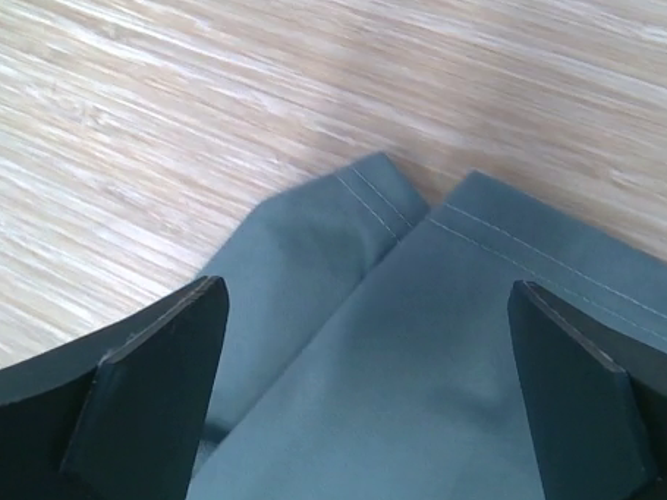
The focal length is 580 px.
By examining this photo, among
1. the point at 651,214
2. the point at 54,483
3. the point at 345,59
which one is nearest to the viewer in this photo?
the point at 54,483

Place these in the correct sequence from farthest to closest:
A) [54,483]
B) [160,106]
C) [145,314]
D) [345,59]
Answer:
[160,106] > [345,59] > [145,314] > [54,483]

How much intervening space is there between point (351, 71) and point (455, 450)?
0.439ft

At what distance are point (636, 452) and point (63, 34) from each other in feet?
0.798

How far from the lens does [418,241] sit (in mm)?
183

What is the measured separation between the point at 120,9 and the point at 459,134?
0.140m

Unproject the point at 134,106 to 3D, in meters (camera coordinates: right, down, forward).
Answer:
(-0.076, -0.055, 0.223)

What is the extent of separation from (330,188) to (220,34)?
7.3 cm

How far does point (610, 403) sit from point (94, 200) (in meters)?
0.204

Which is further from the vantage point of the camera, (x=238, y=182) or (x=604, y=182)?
(x=238, y=182)

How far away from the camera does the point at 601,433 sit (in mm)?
88

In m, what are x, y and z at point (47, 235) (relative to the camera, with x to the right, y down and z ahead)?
(-0.115, -0.006, 0.239)

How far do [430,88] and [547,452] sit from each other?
12.0cm

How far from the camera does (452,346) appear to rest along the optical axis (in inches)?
7.45

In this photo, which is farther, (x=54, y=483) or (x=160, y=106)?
(x=160, y=106)

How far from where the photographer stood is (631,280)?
169 millimetres

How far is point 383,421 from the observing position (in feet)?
0.647

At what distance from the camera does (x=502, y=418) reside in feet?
0.613

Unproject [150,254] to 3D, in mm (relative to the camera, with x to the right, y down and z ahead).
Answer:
(-70, 1, 225)

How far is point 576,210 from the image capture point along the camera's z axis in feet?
0.580

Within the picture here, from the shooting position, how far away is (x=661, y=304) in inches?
6.61

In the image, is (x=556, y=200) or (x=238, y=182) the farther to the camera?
(x=238, y=182)

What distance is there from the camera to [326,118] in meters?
0.200
